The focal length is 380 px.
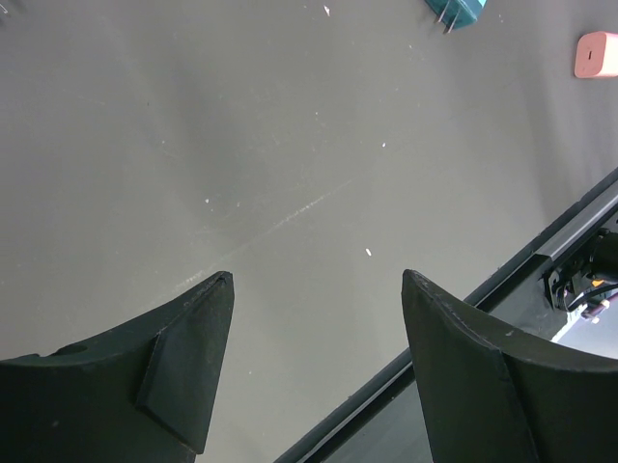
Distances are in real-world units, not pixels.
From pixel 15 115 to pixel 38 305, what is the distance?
106mm

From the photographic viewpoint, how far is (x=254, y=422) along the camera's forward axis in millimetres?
305

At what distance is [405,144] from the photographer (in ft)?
1.040

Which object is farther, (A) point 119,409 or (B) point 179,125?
(B) point 179,125

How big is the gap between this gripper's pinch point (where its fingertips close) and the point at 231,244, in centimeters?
12.9

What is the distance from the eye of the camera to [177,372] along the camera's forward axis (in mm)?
92

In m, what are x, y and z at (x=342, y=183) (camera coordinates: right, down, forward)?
(0.022, -0.038, 0.296)

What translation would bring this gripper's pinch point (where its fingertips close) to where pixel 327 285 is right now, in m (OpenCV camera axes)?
(0.010, 0.024, 0.161)

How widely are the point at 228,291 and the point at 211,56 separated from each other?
162mm

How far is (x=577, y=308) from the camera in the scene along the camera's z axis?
1.619 feet

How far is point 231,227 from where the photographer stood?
0.261 metres

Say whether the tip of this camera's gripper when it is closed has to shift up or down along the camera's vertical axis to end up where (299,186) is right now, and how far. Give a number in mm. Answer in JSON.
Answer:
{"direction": "up", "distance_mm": 53}

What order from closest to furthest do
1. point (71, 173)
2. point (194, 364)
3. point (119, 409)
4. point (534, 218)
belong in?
point (119, 409), point (194, 364), point (71, 173), point (534, 218)

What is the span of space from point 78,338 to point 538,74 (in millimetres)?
460

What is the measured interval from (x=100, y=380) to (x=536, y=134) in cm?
45.1

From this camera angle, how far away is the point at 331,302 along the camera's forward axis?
31.5 cm

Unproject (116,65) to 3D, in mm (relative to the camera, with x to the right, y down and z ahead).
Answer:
(-111, -94, 209)

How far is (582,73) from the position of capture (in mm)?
400

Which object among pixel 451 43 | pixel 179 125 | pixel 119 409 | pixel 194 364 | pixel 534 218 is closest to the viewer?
pixel 119 409

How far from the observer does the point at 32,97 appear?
19.5 cm

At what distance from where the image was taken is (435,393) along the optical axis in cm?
10.6

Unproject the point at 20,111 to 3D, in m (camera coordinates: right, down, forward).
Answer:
(-0.152, -0.063, 0.194)

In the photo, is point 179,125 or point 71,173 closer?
point 71,173

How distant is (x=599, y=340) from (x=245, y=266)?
587 mm

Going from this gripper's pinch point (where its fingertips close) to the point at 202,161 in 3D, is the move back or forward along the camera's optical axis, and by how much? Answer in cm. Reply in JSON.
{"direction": "forward", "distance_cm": 9.3}

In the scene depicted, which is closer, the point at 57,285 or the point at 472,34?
the point at 57,285

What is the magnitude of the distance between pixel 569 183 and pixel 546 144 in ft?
0.244
